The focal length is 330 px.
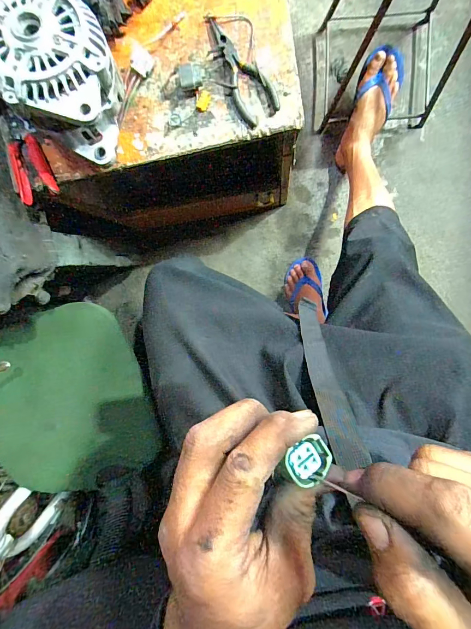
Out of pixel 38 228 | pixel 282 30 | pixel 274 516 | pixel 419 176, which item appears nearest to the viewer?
pixel 274 516

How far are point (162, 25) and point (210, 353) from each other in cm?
45.2

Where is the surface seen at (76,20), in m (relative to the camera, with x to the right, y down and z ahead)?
(-0.170, -0.313, 0.355)

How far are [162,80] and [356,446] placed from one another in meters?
0.523

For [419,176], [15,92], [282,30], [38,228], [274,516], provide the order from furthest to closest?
[419,176] → [38,228] → [282,30] → [15,92] → [274,516]

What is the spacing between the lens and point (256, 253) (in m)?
0.953

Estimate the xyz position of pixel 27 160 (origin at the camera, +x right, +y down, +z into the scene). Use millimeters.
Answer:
(-314, -231, 501)

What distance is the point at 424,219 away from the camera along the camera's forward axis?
0.889m

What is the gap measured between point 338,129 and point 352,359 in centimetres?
72.8

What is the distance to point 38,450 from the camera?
80.7 centimetres

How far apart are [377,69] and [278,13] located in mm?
460

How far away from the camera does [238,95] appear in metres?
0.448

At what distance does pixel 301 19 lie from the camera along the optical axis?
0.887m

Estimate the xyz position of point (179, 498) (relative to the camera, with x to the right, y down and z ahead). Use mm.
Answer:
(-27, 90, 162)

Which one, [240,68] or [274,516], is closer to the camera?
[274,516]

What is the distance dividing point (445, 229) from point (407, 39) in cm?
49.5

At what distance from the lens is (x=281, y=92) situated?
0.446 metres

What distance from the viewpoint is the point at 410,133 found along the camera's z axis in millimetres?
887

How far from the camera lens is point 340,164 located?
0.900 m

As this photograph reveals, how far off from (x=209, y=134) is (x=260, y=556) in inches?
18.87

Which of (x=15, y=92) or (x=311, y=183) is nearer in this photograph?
(x=15, y=92)

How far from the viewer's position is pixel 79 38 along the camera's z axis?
0.354 m

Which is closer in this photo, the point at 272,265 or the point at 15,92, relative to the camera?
the point at 15,92
